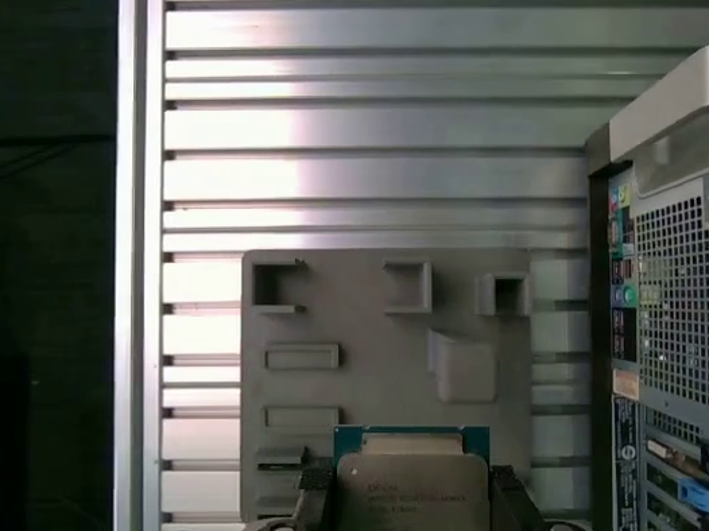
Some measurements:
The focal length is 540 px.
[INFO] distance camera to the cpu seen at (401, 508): 5.7in
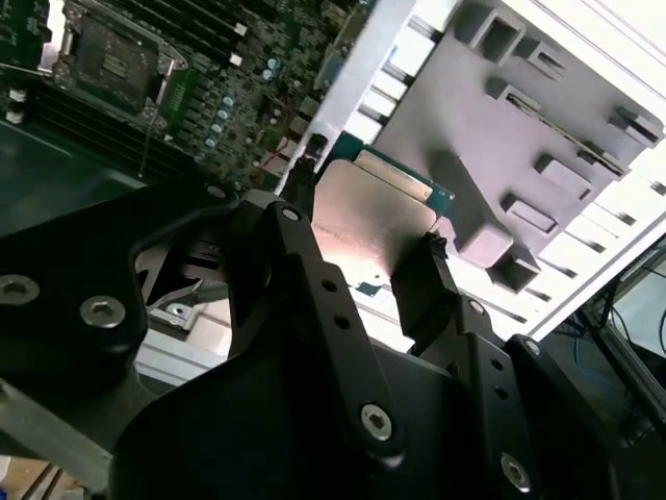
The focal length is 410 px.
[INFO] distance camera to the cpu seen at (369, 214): 5.5in
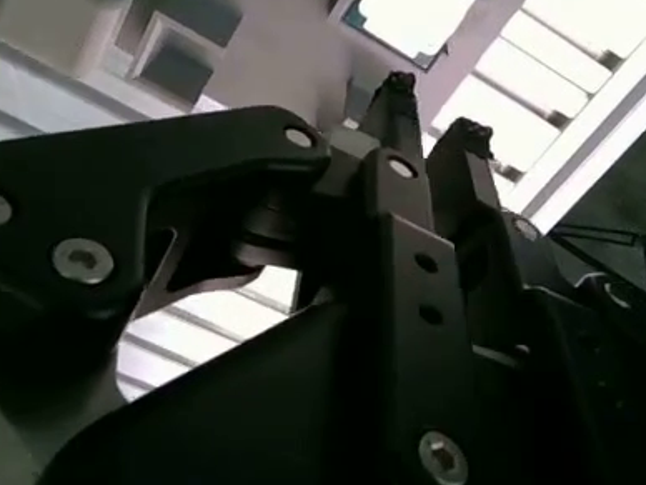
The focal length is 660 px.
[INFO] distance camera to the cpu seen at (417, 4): 11.2in
